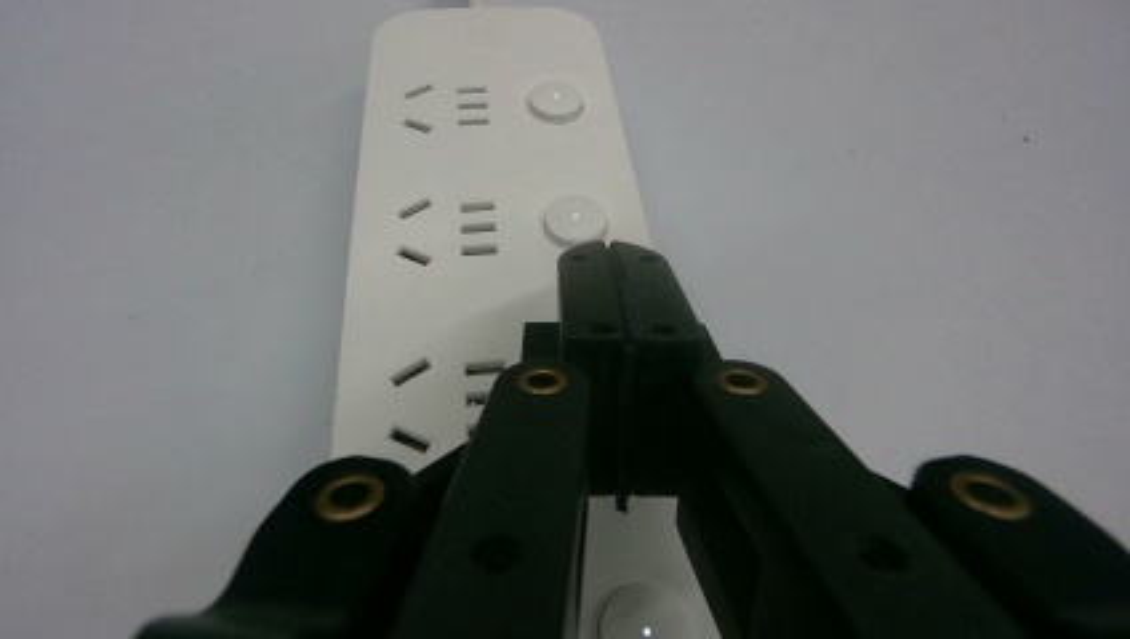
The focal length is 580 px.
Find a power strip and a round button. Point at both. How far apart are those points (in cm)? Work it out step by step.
Power strip: at (497, 179), depth ≈ 13.9 cm
Round button: at (555, 97), depth ≈ 15.3 cm
Gap in the image plane ≈ 2.9 cm
Depth gap = 15.3 - 13.9 = 1.4 cm
Straight-line distance = sqrt(gap in the image plane^2 + depth gap^2) = sqrt(2.9^2 + 1.4^2) = 3.2 cm
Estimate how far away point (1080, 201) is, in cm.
19.2
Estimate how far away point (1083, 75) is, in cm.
23.0
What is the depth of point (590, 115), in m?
0.15
